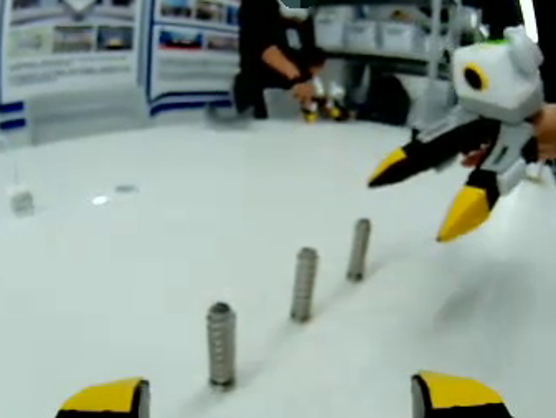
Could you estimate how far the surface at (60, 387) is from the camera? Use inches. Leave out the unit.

6.4

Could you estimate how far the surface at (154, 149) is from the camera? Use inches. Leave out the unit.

30.7

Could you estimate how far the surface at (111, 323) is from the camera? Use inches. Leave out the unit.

8.9

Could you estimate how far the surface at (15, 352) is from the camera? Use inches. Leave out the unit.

6.9

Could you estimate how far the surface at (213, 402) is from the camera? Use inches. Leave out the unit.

6.9

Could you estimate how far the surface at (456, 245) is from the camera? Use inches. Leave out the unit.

15.6

